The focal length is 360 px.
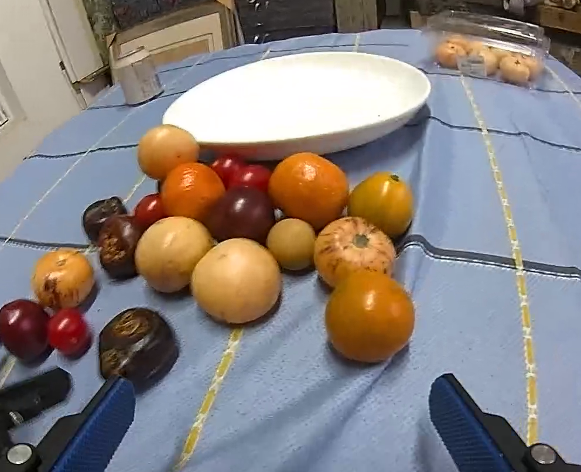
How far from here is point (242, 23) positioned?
1.32 meters

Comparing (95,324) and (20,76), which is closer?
(95,324)

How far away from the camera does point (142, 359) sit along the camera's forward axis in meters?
0.15

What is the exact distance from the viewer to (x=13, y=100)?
3.534ft

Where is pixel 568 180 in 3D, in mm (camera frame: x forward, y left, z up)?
(224, -223, 52)

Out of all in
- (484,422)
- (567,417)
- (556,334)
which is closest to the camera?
(484,422)

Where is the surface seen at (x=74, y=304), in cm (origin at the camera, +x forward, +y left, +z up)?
(19.9, 13.9, -4.1)

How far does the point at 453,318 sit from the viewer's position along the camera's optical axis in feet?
0.53

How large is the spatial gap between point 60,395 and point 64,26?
172.9cm

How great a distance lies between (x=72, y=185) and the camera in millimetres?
357

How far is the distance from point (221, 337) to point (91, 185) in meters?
0.27

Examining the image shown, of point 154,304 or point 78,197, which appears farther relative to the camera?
point 78,197

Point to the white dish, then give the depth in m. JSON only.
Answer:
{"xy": [304, 106], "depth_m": 0.357}

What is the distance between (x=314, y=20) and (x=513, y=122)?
1.23 m

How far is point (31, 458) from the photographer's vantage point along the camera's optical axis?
0.05 metres

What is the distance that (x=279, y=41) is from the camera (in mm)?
650

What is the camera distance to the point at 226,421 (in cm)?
14.3

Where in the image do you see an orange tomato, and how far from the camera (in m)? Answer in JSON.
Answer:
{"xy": [369, 315], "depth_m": 0.139}

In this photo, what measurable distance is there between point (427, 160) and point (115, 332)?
241 millimetres
